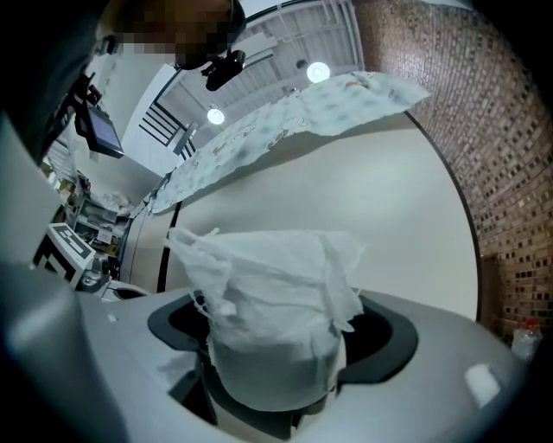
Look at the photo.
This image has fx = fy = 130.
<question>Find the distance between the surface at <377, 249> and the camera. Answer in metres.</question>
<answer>0.146 metres</answer>
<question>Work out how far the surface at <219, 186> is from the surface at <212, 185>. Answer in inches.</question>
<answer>1.7 inches</answer>
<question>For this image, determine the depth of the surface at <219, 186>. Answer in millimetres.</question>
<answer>392 millimetres</answer>
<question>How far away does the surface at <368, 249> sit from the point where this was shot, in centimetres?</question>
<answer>15.2 centimetres</answer>
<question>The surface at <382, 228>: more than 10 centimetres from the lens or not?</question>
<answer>Yep</answer>
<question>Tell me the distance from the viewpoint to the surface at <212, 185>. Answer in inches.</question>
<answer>16.4 inches</answer>
